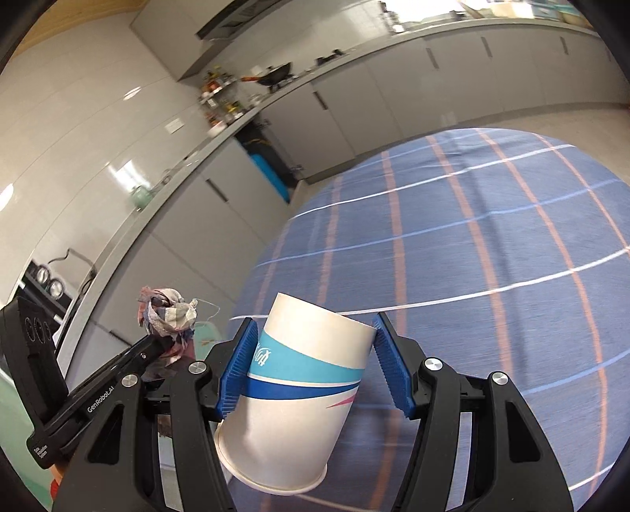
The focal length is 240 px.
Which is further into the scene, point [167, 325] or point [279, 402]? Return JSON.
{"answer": "point [167, 325]"}
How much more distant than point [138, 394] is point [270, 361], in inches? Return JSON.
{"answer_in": 1.5}
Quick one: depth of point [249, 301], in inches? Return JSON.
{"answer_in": 13.1}
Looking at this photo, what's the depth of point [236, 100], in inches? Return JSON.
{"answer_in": 74.4}
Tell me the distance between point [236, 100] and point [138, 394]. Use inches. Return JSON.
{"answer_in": 98.3}
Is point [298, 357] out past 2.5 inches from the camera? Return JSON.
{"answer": true}
